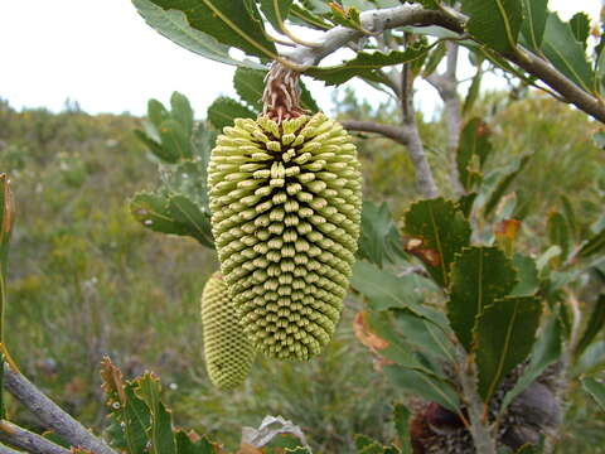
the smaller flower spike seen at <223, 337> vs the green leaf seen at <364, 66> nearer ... the green leaf
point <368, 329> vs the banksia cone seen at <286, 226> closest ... the banksia cone seen at <286, 226>
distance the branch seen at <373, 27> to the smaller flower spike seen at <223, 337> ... 269 millimeters
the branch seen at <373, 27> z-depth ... 361 millimeters
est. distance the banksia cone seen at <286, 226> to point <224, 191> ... 32 millimeters
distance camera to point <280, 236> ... 379 millimeters
